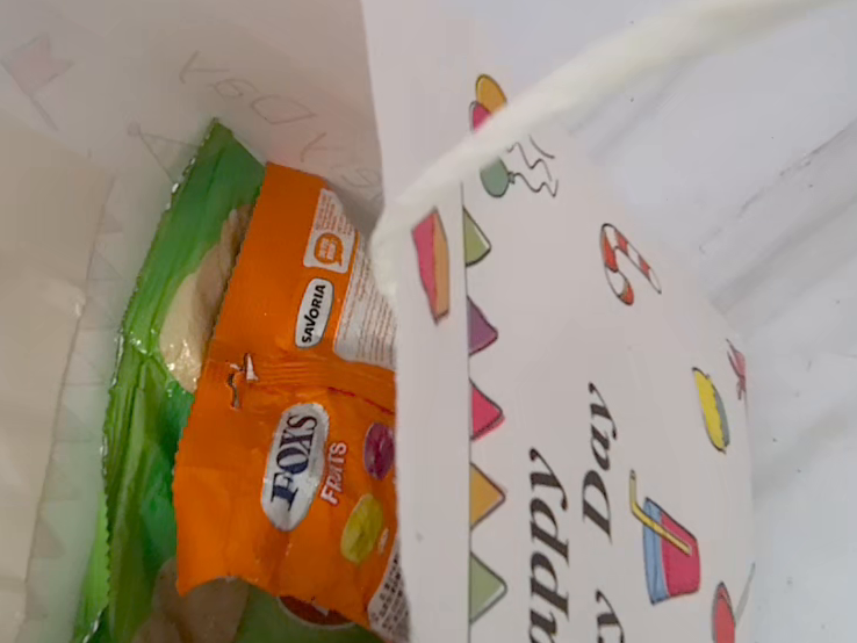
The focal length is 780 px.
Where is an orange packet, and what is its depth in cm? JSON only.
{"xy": [288, 520], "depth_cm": 20.1}
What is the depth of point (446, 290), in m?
0.111
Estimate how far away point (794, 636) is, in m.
0.313
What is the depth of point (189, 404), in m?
0.226
